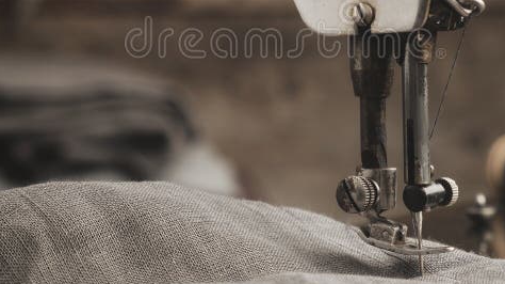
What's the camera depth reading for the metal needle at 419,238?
~38.7 cm.
